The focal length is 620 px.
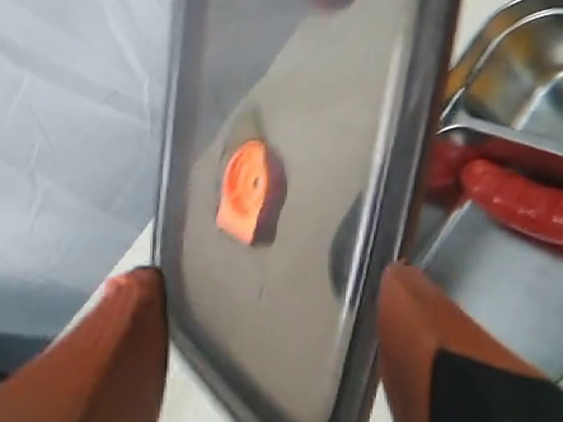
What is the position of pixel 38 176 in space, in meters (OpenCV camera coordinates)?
(-0.244, -0.035, 0.625)

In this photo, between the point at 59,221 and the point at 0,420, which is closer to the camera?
the point at 0,420

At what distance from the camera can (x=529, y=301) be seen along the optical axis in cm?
33.6

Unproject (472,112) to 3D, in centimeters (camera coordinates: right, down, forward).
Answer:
(11.3, -5.9, 37.2)

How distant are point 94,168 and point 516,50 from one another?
0.44 m

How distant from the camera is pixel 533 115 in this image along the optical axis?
1.273 ft

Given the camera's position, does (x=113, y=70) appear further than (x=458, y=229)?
Yes

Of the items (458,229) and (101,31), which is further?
(101,31)

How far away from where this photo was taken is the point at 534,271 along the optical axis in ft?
1.12

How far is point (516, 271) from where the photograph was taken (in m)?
0.35

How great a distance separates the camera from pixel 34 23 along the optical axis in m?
0.57

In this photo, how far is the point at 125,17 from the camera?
0.60 metres

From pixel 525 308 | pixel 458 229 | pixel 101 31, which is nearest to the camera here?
pixel 525 308

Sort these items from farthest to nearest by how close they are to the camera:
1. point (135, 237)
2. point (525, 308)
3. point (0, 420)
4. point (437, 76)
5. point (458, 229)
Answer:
point (135, 237) → point (458, 229) → point (525, 308) → point (437, 76) → point (0, 420)

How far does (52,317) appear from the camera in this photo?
0.73 metres

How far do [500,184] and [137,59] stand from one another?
1.344 ft

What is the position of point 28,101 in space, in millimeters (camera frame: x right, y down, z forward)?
(-244, -106, 593)

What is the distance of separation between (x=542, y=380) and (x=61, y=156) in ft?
2.00

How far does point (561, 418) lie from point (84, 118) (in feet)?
2.00

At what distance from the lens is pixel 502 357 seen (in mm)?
86

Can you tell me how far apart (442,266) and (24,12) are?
1.431ft

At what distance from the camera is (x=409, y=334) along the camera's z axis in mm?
101
